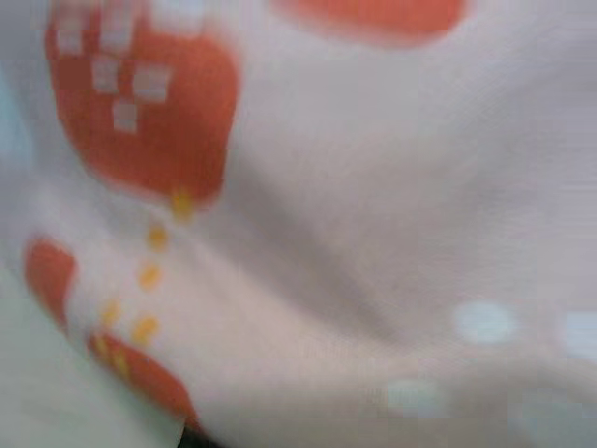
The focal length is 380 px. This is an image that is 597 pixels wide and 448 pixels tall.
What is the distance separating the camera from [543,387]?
0.300 ft

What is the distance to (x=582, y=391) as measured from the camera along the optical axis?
86mm

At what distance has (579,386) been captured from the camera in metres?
0.086
